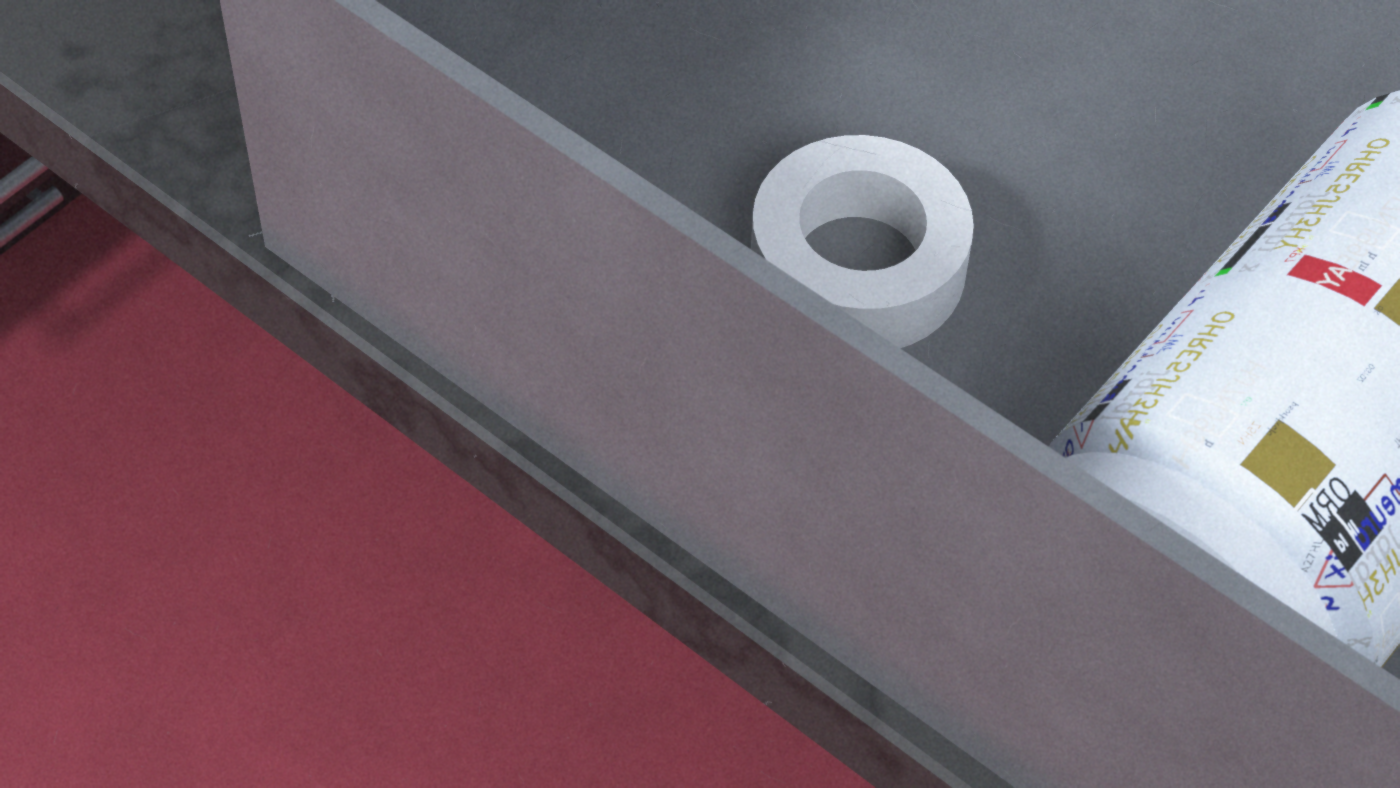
Point (1043, 596) vs point (1024, 242), which is nearer the lens?
Answer: Point (1043, 596) is nearer the lens.
Is point (236, 449) at a shallower depth than point (394, 224)? Yes or no?
Answer: No
Does point (429, 98) appear closer to the camera than point (1082, 6) in this picture? Yes or no?
Answer: Yes
depth of point (110, 151)
Answer: About 70.5cm from the camera.
